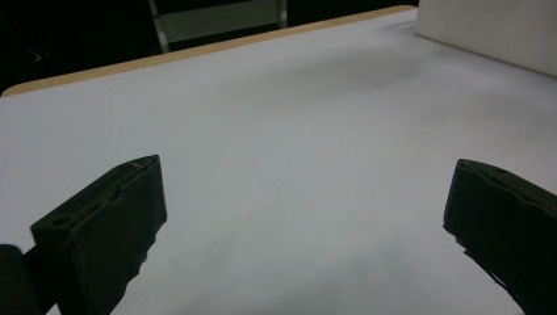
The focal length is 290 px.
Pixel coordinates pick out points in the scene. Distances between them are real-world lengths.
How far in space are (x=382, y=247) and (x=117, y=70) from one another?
444mm

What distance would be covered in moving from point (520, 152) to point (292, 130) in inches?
7.48

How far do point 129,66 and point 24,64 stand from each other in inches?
41.18

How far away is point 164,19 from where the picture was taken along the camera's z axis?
5.111 feet

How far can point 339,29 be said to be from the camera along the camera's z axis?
0.486 metres

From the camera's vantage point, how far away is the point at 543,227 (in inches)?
2.49

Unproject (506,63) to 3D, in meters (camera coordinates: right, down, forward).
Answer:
(0.291, -0.121, 0.362)

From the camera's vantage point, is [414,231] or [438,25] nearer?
[414,231]

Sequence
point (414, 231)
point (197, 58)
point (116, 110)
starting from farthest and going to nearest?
1. point (197, 58)
2. point (116, 110)
3. point (414, 231)

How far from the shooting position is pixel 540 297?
6.4 centimetres

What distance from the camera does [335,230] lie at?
181 millimetres

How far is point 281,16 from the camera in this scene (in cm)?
182.4

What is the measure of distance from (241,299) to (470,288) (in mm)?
123

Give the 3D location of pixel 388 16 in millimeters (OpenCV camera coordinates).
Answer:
(209, -270, 540)

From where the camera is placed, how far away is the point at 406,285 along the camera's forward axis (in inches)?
6.02

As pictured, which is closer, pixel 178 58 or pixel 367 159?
pixel 367 159

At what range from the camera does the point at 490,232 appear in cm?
7.4
